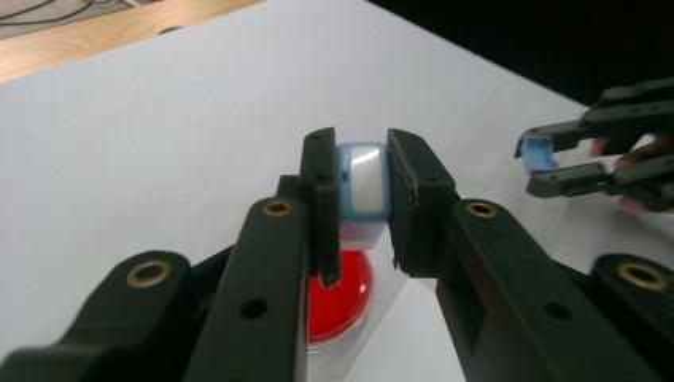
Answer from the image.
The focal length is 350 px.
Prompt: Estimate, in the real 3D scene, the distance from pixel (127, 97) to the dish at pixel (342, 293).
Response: Approx. 9.1 inches.

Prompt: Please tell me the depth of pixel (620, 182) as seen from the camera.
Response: Approx. 7.9 inches.

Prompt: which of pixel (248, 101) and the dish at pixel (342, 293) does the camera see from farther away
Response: Pixel (248, 101).

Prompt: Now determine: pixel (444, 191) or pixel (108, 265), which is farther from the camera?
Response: Pixel (108, 265).

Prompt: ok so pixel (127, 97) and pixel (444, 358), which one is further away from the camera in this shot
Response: Pixel (127, 97).

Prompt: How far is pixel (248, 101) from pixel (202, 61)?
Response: Approx. 2.8 inches.

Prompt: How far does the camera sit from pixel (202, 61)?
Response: Approx. 12.8 inches.

